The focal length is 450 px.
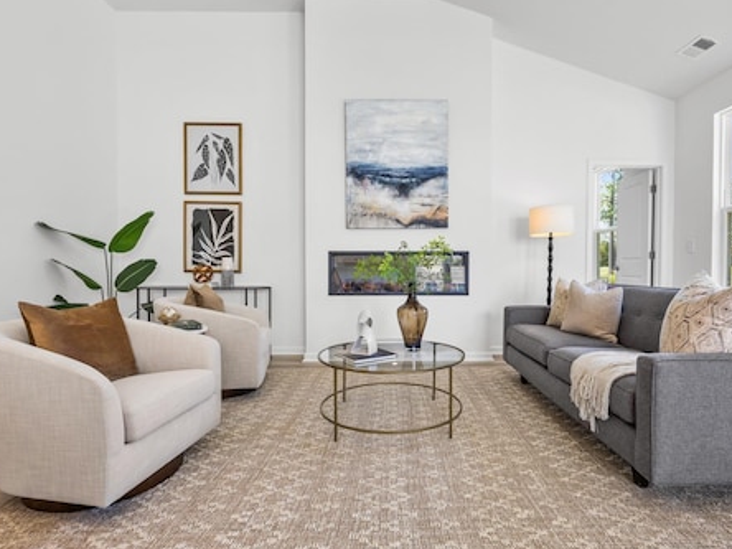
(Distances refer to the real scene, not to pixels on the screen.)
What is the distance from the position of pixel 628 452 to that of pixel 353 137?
356cm

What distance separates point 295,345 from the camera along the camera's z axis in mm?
4761

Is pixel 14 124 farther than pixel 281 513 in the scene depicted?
Yes

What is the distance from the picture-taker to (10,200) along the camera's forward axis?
3519 millimetres

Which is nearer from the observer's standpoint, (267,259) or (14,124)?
(14,124)

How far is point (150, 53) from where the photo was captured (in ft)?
15.8

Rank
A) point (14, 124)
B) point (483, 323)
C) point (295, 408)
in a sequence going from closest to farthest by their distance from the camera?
point (295, 408) → point (14, 124) → point (483, 323)

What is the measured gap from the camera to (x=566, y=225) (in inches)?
161

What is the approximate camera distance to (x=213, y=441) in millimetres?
2450

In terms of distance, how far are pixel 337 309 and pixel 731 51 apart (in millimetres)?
4096

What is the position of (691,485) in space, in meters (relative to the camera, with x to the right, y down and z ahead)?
(1.33, 0.86, 1.73)

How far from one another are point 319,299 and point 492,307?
1.75m

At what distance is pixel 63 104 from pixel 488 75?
3858 millimetres

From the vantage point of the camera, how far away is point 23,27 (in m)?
3.64

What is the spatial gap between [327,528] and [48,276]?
3529mm

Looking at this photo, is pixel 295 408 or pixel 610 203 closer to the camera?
pixel 295 408

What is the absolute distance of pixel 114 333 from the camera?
2243 millimetres

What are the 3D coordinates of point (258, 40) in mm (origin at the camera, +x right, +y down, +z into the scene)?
(-1091, -2417, 4741)

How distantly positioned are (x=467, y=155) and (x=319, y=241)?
1698 millimetres

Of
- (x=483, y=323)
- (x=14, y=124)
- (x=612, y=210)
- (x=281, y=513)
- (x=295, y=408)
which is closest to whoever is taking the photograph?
(x=281, y=513)

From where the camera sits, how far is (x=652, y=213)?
4.65 metres

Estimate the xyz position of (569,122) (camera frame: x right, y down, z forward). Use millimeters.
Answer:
(2195, -1622, 4656)

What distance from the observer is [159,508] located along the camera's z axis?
1803mm
